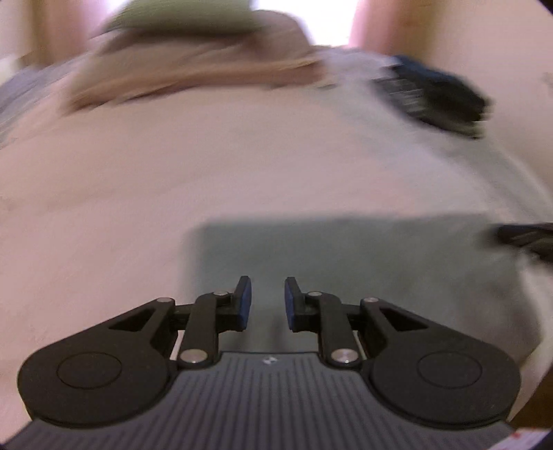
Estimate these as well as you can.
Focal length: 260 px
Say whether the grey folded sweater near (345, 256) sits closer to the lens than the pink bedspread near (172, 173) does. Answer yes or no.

Yes.

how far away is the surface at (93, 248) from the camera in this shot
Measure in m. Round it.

0.26

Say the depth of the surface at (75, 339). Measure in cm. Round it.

6

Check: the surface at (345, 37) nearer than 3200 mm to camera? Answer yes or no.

Yes.

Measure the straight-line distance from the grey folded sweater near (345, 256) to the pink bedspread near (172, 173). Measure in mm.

273

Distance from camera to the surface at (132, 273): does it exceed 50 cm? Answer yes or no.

No.

